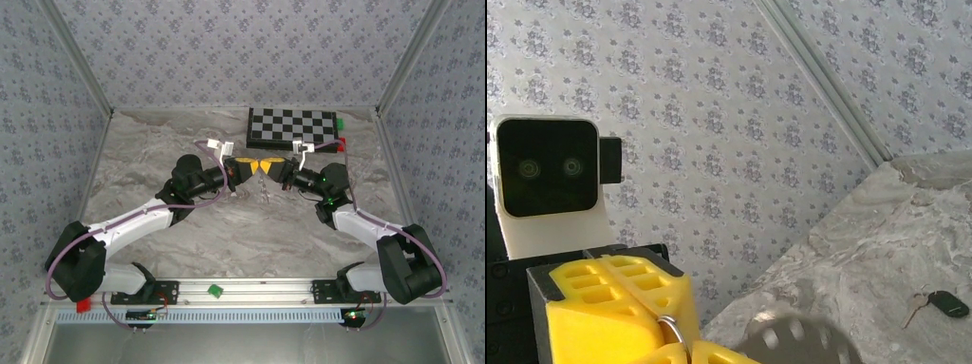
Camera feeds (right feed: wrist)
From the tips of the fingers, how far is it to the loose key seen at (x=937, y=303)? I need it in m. Approx. 0.414 m
